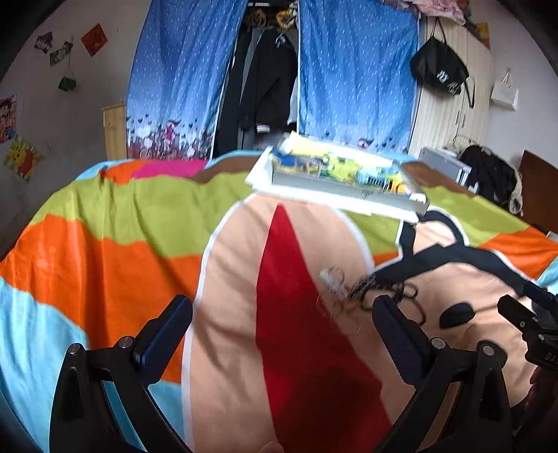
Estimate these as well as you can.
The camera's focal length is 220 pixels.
Is the spot at pixel (409, 274) at less than 20 centimetres from the camera? True or false? false
does the spot at pixel (277, 202) exceed 20 centimetres in distance from the camera
True or false? true
Distance from camera: which is greater, the spot at pixel (148, 147) or the spot at pixel (288, 359)? Reply in plain English. The farther one is the spot at pixel (148, 147).
How much distance separates the camera from the spot at pixel (293, 127)? Use cm. Roughly is fine. Reply in plain English. Around 113 centimetres.
Determine whether the spot at pixel (220, 103) or the spot at pixel (341, 254) is closer to the camera. Reply in plain English. the spot at pixel (341, 254)
Report the point-to-point distance between the spot at pixel (288, 359) and the spot at pixel (293, 127). Use cm. Roughly is fine. Reply in plain English. Just about 120 centimetres.
